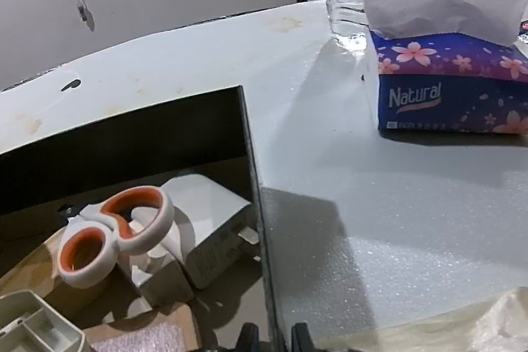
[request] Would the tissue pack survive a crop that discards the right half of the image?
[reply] No
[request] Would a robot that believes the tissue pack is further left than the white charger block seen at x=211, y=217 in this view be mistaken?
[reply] Yes
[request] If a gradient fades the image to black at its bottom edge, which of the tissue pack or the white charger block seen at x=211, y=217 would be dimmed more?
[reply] The white charger block
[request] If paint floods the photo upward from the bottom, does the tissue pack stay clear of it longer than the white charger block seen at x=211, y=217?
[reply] Yes
